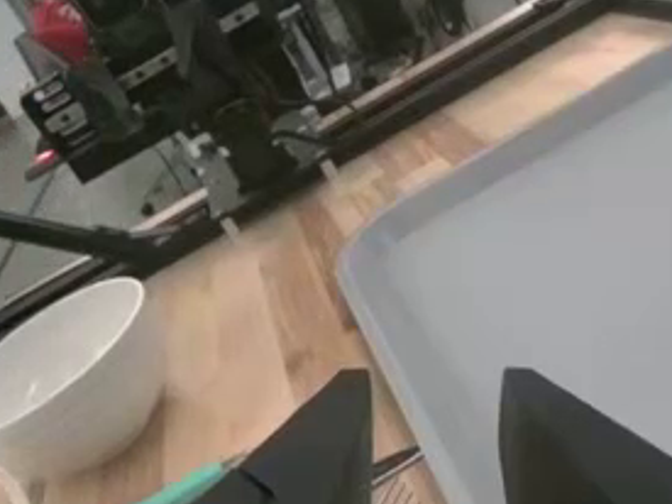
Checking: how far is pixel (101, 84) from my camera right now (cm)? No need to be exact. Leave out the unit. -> 56
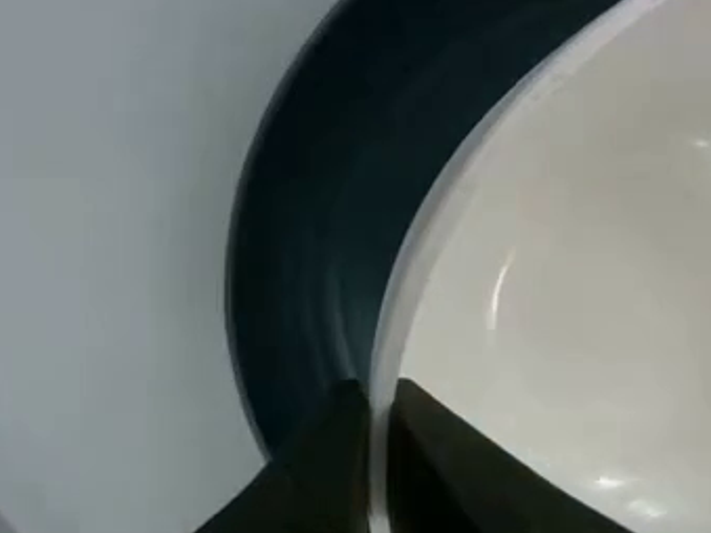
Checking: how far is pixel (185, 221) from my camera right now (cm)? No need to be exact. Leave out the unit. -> 19
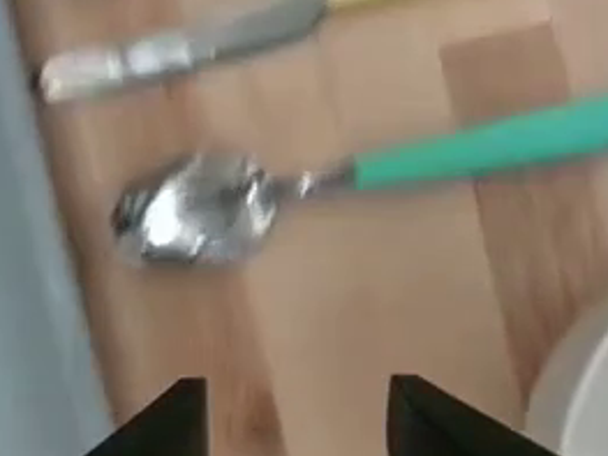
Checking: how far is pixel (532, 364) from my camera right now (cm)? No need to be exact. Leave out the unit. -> 28
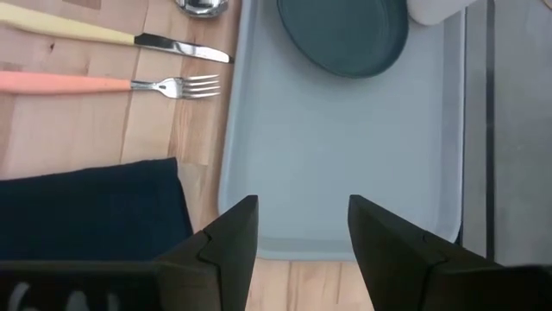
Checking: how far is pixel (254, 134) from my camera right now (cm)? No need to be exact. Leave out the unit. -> 33
